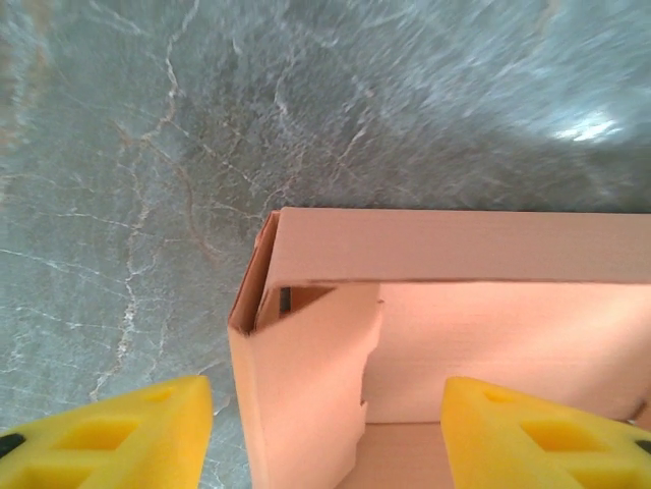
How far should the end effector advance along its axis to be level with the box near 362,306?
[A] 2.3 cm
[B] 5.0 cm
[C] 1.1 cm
C
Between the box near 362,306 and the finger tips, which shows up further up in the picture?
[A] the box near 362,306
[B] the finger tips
A
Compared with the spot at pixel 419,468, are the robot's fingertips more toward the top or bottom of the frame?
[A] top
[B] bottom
A
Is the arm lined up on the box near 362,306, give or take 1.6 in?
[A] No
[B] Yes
B
